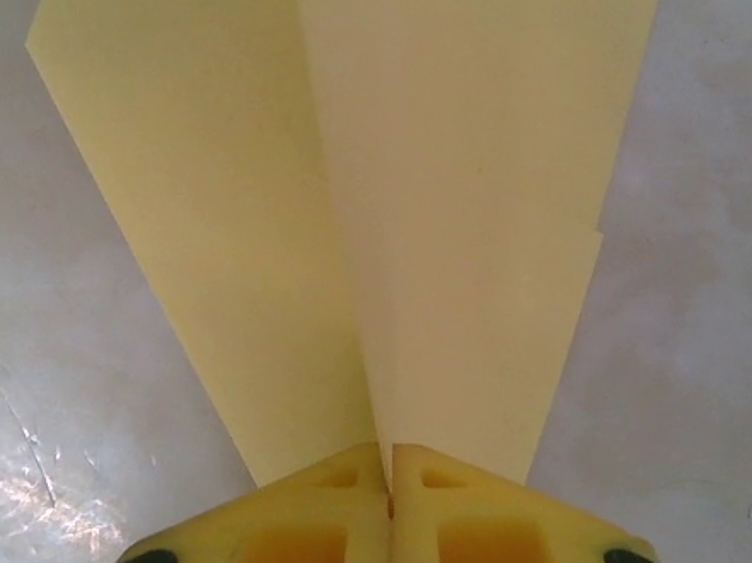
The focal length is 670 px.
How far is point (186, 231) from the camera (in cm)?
10.7
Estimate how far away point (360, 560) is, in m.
0.063
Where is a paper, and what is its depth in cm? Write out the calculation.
Position in the image: (167, 40)
Edge pixels: (89, 164), (316, 125)
Span in pixels = √((316 − 89)² + (164 − 125)²) = 230 px
Real span ≈ 3.7 cm
Distance from the camera = focal length × real span / span in pixels = 670 × 3.7 / 230 = 10.8 cm
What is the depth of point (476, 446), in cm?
11.1
